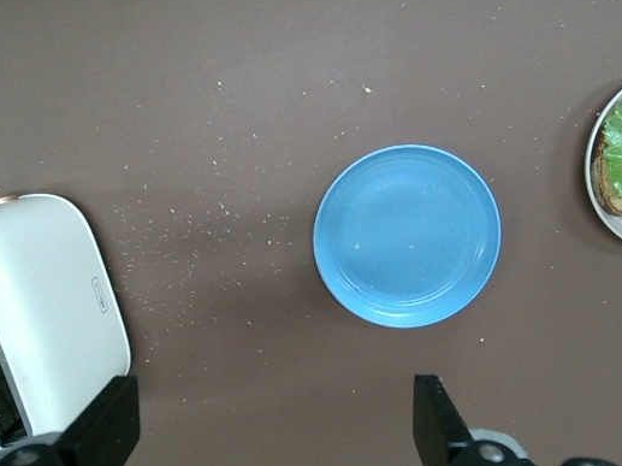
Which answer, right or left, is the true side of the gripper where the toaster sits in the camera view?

Left

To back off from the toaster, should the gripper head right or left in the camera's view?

Right

